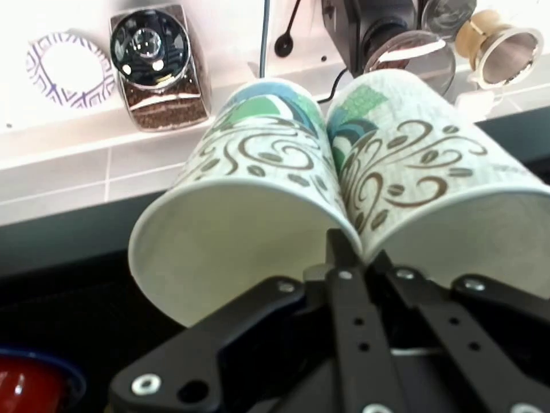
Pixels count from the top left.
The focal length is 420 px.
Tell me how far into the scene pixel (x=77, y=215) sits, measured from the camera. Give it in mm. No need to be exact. Around 276mm.
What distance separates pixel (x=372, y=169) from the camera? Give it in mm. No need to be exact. Around 164mm.
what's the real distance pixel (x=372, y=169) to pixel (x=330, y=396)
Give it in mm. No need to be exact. Around 101mm.
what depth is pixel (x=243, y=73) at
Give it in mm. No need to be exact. Around 884mm.
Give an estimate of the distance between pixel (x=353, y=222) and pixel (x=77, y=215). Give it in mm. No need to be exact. Around 199mm.
